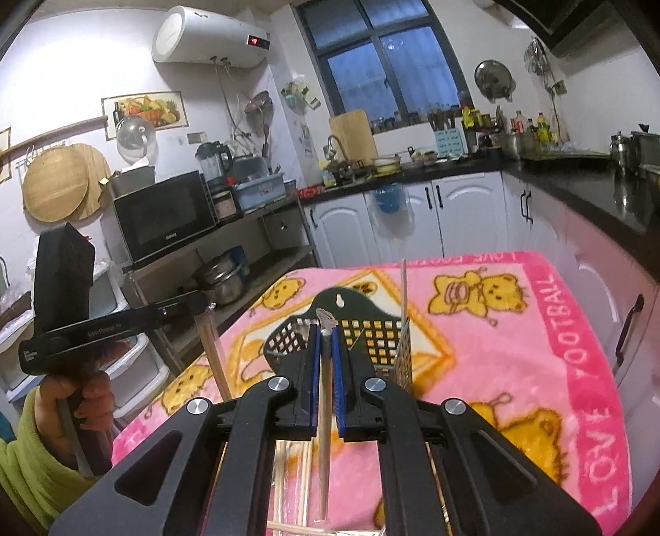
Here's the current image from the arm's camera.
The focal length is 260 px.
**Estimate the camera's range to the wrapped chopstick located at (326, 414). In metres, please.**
0.116

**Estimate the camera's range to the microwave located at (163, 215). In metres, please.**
0.837

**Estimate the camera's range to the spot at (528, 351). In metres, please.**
0.285

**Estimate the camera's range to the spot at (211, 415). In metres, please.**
0.064

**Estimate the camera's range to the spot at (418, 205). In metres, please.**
1.377

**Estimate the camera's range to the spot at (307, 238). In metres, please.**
1.753

